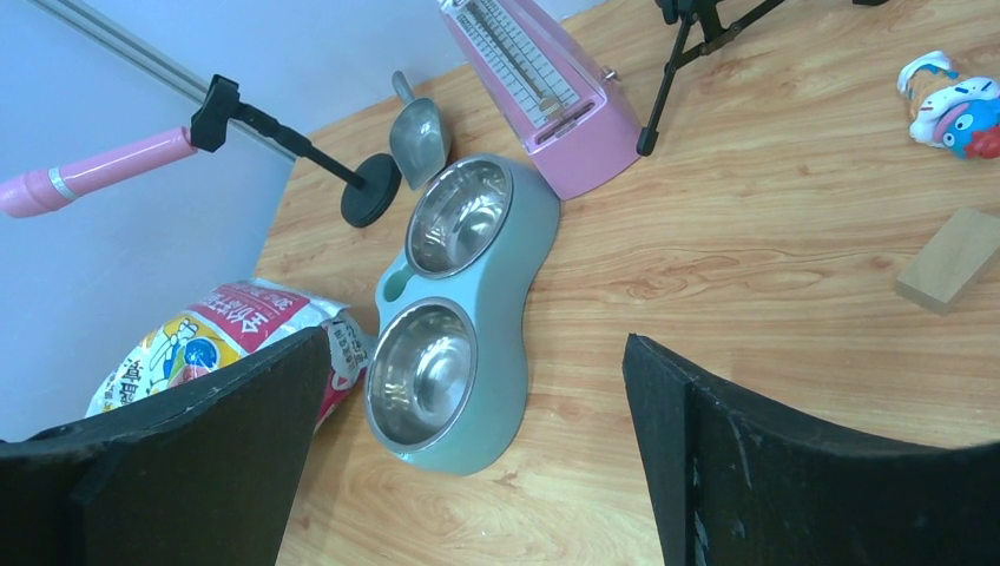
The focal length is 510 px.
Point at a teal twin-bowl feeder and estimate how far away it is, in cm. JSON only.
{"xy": [446, 383], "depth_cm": 46.6}
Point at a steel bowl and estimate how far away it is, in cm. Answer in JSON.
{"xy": [460, 215], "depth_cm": 51.6}
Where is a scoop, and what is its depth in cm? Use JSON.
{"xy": [418, 136], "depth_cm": 62.1}
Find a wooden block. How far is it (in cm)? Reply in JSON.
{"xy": [960, 254], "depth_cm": 25.8}
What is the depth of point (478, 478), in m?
0.417
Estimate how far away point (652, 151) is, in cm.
43.4
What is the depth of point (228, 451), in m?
0.094
